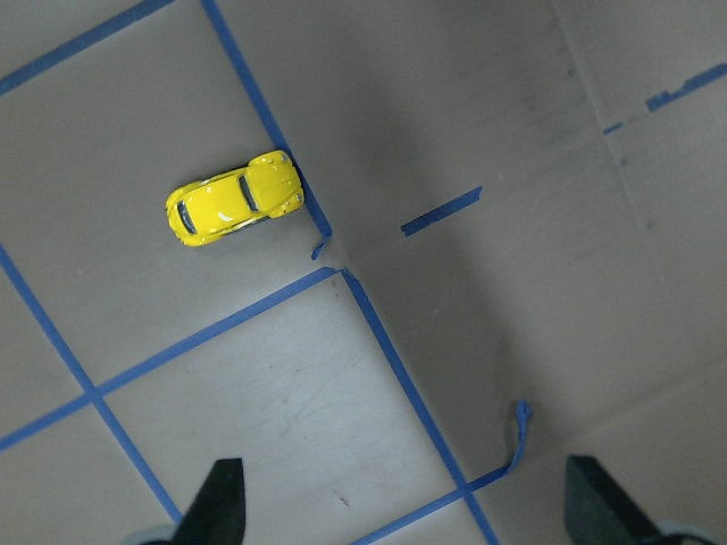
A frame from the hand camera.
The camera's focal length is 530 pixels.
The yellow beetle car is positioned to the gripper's left.
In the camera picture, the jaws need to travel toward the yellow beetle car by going up.
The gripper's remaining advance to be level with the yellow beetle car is 24 centimetres.
